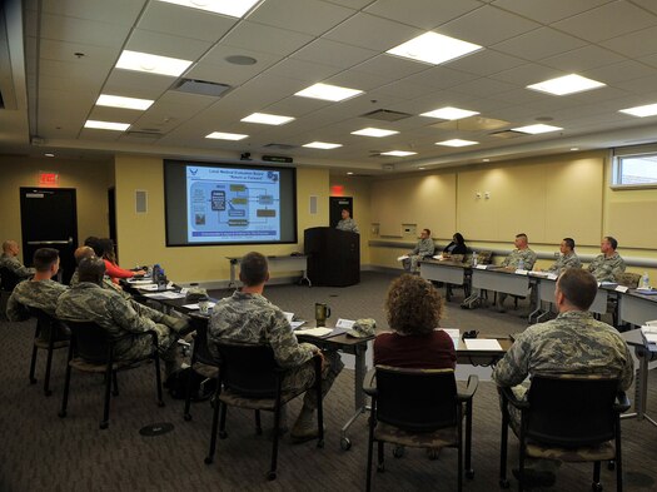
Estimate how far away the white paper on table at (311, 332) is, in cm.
327.4
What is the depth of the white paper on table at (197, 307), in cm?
413.9
